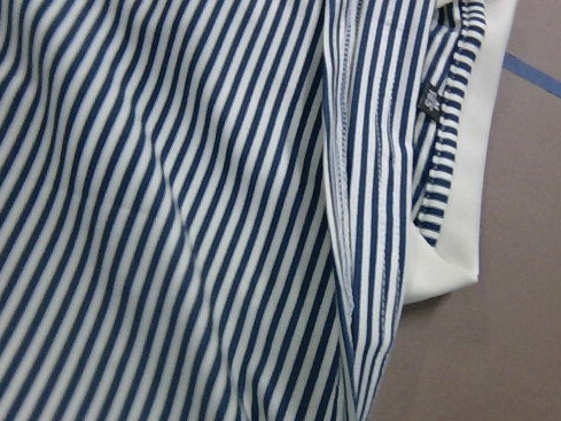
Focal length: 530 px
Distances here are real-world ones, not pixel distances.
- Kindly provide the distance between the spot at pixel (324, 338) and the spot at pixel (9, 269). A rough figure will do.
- 111 millimeters.
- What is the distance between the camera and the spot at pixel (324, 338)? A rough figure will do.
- 195 millimeters.
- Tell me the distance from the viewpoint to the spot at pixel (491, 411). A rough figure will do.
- 214 millimeters.
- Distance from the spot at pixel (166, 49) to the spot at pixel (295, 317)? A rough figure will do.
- 118 millimeters.
